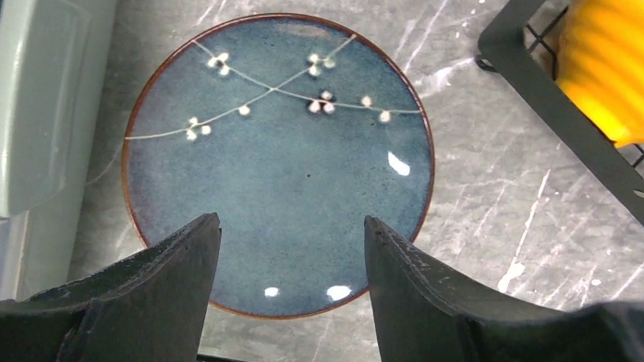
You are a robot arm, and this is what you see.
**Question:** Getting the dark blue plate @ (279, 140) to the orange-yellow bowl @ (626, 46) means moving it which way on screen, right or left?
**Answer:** Right.

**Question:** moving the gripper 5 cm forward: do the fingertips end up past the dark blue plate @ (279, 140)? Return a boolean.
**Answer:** False

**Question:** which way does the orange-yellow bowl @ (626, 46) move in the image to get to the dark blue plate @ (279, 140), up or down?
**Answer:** Down.

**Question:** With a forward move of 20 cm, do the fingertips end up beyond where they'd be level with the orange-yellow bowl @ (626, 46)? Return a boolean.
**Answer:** True

